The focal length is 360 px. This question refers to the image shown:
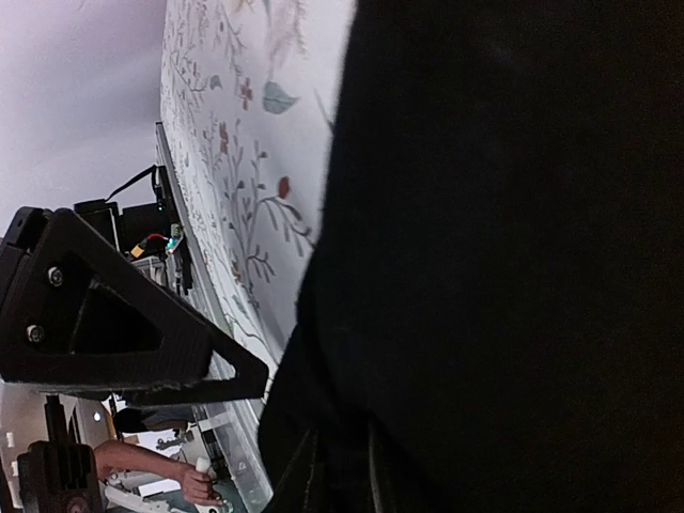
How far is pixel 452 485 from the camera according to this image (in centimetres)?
7.1

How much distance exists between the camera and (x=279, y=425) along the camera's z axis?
0.13m

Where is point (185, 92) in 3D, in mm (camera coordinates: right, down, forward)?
(-138, -141, 276)

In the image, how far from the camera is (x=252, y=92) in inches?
5.52

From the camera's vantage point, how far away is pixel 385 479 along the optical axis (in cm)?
6.5

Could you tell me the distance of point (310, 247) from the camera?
0.389 ft

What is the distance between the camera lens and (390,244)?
79 mm

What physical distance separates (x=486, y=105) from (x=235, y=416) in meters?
0.35

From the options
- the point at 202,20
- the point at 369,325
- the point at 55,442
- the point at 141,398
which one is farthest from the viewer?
the point at 202,20

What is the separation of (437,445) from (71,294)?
12.3 cm

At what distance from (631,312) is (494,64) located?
4.3cm

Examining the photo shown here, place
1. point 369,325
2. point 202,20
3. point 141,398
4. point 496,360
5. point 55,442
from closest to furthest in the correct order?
point 496,360 → point 369,325 → point 55,442 → point 141,398 → point 202,20

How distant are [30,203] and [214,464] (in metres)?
0.73

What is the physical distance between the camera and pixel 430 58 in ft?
0.20

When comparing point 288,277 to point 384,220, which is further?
point 288,277

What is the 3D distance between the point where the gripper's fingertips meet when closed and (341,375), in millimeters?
19

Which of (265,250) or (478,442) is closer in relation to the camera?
(478,442)

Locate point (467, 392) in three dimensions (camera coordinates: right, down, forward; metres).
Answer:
(0.025, 0.028, 0.066)

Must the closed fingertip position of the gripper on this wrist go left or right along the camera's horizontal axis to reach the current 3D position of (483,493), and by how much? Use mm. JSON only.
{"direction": "right", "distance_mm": 29}

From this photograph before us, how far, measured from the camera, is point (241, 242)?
185 millimetres

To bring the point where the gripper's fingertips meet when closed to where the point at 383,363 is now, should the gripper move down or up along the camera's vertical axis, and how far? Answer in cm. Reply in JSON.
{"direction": "up", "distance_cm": 2.5}

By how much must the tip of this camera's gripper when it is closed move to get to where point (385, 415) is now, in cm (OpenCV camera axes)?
(0.9, -1.1, -0.5)

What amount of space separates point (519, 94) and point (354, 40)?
0.151 feet

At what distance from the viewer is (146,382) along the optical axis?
91 mm

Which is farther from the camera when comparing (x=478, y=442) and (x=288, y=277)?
(x=288, y=277)

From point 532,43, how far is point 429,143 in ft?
0.09

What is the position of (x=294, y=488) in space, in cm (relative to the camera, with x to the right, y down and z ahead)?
(-1.0, 4.7, 6.2)
